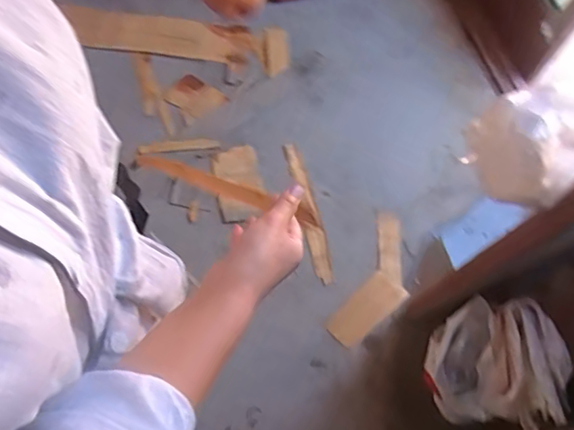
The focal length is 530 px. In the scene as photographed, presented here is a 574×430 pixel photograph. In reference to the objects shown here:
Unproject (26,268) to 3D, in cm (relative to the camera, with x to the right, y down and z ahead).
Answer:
(-11.3, 2.3, 23.6)

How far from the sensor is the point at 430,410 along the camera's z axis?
1325mm

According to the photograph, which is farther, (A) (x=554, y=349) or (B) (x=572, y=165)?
(A) (x=554, y=349)

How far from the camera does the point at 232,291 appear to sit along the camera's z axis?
41.4 cm

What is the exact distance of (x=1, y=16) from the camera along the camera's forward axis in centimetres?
24.3

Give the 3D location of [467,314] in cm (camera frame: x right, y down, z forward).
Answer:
(38.9, 21.4, 113.1)

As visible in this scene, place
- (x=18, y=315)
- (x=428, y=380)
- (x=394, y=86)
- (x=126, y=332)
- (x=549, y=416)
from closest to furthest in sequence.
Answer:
(x=18, y=315) < (x=126, y=332) < (x=549, y=416) < (x=428, y=380) < (x=394, y=86)

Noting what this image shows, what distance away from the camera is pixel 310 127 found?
1715 millimetres

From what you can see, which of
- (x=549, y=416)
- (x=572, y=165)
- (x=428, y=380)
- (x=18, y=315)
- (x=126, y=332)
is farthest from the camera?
(x=428, y=380)

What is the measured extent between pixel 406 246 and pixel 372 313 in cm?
22.5

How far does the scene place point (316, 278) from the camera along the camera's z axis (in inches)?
59.76

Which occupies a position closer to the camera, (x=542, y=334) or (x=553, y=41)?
(x=542, y=334)

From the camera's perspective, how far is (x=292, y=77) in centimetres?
175.2

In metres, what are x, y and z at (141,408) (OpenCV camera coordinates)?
(-0.090, 0.119, 0.333)

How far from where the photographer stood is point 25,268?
0.236 metres

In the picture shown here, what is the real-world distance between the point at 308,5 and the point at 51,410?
1.704 metres

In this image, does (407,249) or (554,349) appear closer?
(554,349)

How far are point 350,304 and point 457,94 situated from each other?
31.52 inches

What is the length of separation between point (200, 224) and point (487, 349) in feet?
2.771

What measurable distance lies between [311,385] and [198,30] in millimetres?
1196

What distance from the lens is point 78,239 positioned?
297 millimetres

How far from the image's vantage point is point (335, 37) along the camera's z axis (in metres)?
1.817

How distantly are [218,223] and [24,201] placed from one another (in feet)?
4.276
